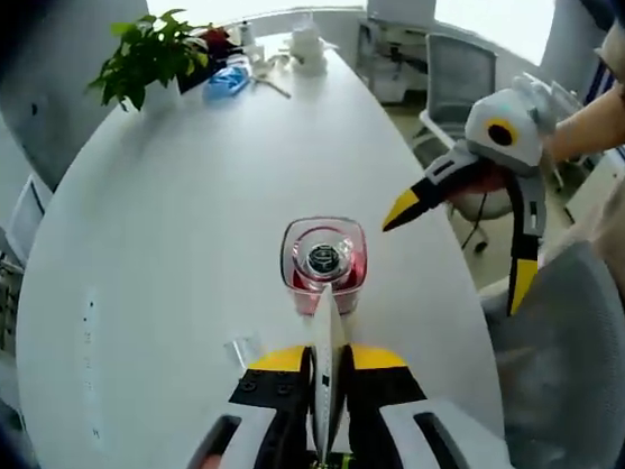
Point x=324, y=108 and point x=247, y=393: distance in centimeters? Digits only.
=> 52.5
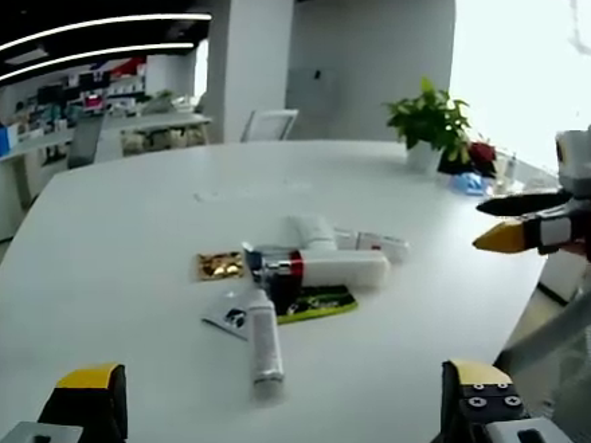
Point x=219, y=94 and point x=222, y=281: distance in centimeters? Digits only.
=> 271.2
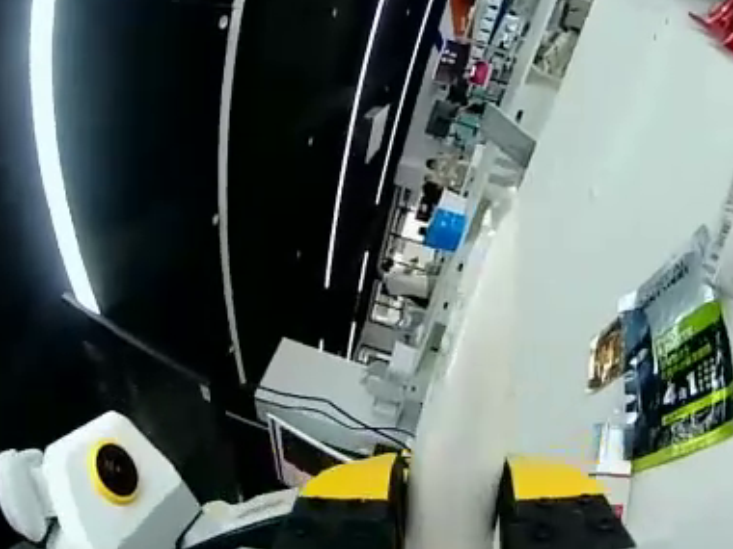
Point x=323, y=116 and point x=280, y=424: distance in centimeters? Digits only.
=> 398.7
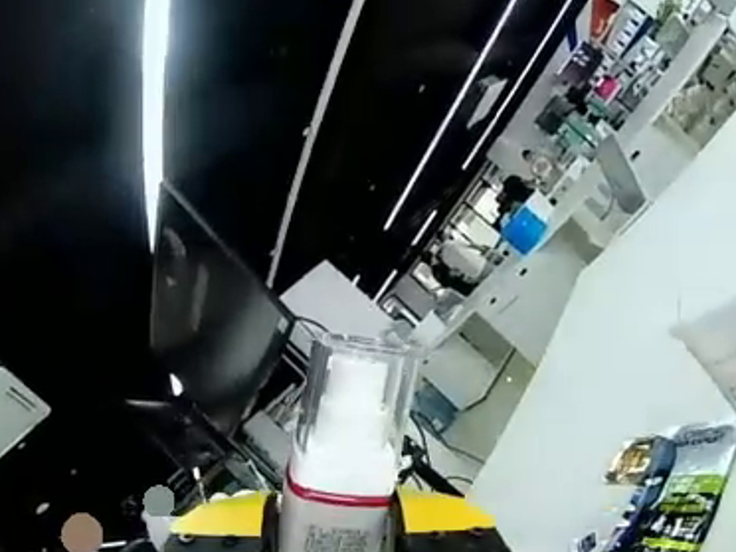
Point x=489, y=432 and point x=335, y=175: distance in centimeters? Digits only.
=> 281.2
